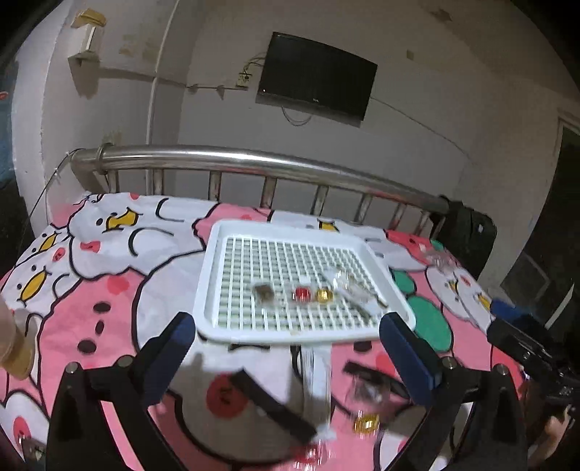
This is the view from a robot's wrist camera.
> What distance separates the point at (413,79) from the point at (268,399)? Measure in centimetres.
207.5
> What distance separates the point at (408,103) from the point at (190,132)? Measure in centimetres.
166.2
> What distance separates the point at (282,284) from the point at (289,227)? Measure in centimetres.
14.0
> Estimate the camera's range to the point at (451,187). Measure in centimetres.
179.4
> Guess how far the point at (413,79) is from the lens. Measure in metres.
1.164
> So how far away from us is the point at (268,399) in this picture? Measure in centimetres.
19.8
